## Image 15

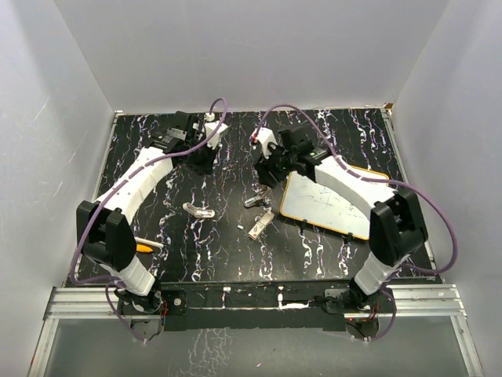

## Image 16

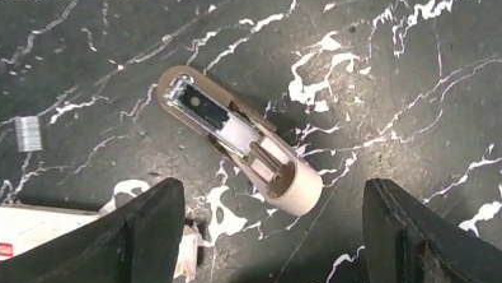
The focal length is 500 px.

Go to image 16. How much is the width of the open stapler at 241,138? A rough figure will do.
3 centimetres
